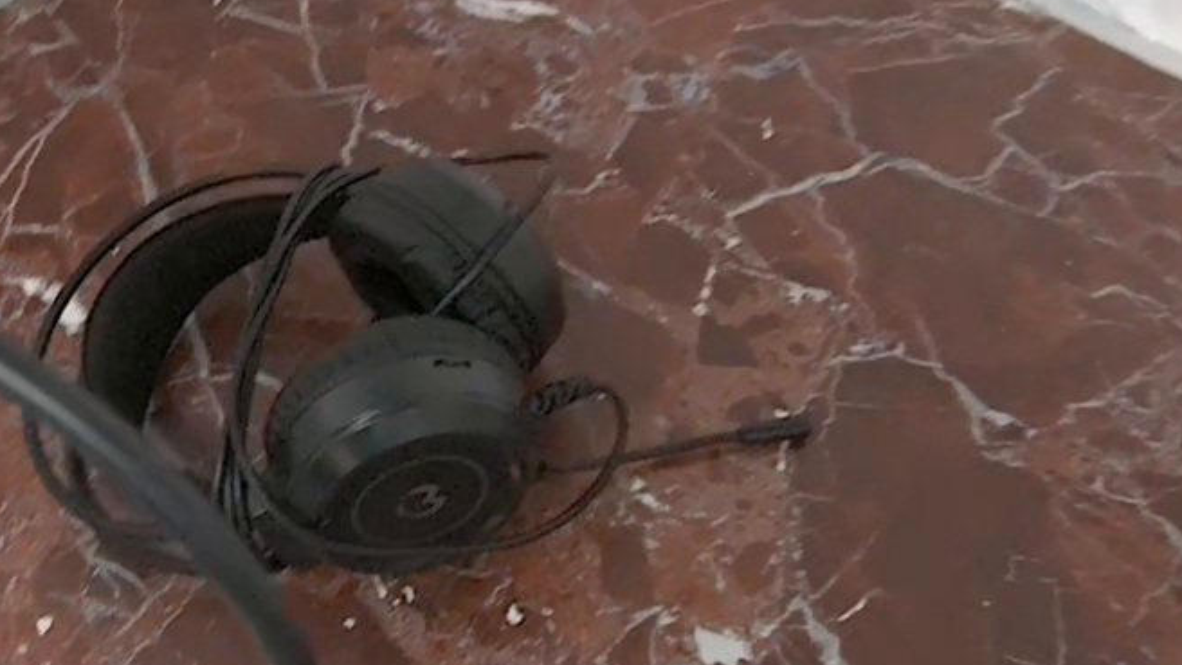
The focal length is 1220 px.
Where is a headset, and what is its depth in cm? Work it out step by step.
Position in the image: (393, 464)
Endpoints: (374, 168), (462, 558)
Size in pixels = sqrt((462 - 374)**2 + (558 - 168)**2) = 400 px
Physical size ~ 14.8 cm
Distance from the camera = focal length * physical size / size in pixels = 1220 * 14.8 / 400 = 45.1 cm
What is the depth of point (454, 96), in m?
0.65
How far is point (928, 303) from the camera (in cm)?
53.8
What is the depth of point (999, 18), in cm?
63.8
